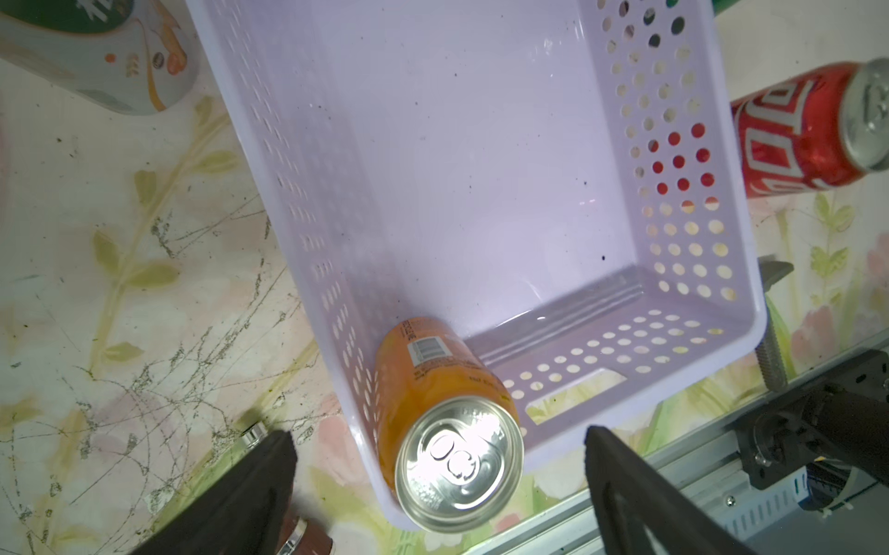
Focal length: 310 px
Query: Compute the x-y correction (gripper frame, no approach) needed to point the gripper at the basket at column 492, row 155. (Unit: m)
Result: In the end effector's frame, pointing the fingers straight at the basket at column 492, row 155 calls for a shift of 0.04 m right and 0.05 m up.
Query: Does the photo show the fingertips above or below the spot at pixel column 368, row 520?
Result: The fingertips appear above the spot at pixel column 368, row 520 in the photo.
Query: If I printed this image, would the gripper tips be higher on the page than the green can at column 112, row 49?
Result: No.
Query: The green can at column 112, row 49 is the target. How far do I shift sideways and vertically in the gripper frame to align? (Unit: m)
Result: To line the gripper up with the green can at column 112, row 49 in its own frame, it should move 0.14 m left and 0.11 m up.
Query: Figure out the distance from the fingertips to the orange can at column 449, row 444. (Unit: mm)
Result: Approximately 33 mm.
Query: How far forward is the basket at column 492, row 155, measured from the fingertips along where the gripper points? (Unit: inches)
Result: About 7 in along the axis.
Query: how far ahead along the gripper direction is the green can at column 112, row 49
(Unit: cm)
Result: 10 cm from the fingertips.
